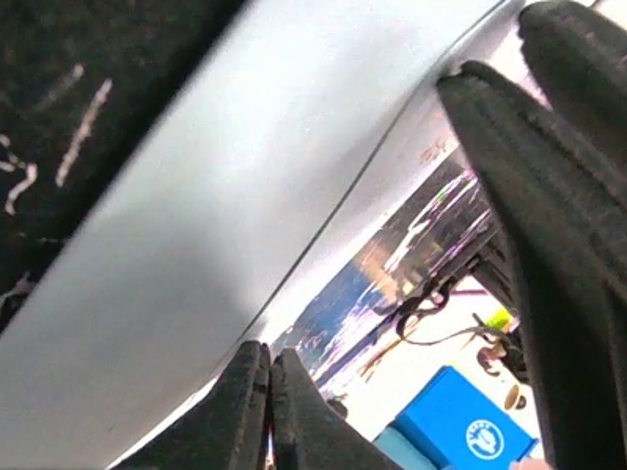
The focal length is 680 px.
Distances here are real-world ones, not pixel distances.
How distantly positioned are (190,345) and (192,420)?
0.014m

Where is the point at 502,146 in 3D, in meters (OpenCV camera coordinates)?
(0.025, -0.012, 0.093)

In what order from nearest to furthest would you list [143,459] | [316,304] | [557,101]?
[143,459]
[557,101]
[316,304]

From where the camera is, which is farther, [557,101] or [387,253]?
[387,253]

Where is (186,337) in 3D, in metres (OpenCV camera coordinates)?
(-0.019, 0.015, 0.100)

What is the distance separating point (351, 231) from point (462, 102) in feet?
0.152

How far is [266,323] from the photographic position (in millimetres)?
137

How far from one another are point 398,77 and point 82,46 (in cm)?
5.3

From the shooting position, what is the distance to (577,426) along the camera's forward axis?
0.118m

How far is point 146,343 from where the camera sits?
0.089 meters

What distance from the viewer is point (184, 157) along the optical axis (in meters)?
0.060

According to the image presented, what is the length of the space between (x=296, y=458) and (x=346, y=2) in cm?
5.1

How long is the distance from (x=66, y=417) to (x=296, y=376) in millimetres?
43

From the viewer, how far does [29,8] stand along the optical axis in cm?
3.6

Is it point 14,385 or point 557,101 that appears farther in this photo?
point 557,101

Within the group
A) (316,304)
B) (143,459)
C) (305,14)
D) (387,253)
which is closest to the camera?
(305,14)

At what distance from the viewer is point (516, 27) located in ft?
0.376

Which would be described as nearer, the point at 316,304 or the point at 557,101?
the point at 557,101

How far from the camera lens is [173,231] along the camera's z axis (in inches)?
2.76

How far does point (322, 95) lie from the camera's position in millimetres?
74

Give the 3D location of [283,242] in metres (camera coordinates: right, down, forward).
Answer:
(-0.005, 0.001, 0.105)

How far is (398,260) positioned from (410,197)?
79 millimetres

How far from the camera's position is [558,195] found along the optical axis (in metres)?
0.088
